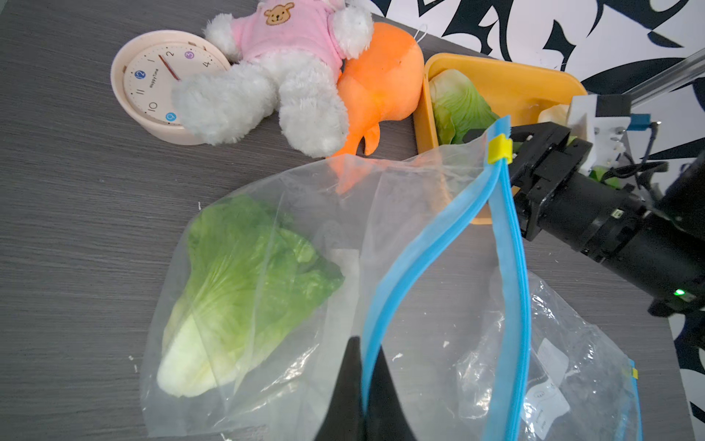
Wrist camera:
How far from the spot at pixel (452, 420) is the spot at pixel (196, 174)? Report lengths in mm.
I get 443 millimeters.
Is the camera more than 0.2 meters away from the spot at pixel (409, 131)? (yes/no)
Yes.
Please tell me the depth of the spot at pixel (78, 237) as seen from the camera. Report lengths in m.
0.256 meters from the camera.
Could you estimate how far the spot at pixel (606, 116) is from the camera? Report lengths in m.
Estimated at 0.226 meters.
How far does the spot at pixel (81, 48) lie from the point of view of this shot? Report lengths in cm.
It's roughly 29.1 centimeters from the lens.
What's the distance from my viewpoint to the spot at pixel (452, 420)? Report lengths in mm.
Estimated at 325 millimeters.
